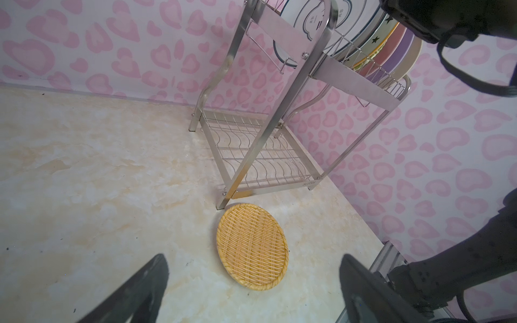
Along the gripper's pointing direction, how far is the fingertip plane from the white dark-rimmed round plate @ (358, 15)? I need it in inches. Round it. Approx. 12 in
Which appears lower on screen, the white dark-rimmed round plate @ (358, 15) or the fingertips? The fingertips
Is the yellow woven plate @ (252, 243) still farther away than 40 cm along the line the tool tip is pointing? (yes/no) No
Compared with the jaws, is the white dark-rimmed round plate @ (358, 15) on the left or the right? Right
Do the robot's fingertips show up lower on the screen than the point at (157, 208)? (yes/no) Yes
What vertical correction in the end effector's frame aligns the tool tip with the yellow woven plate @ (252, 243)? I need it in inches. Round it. Down 10 in
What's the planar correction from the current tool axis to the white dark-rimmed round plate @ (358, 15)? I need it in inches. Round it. Right 7 in and up 6 in
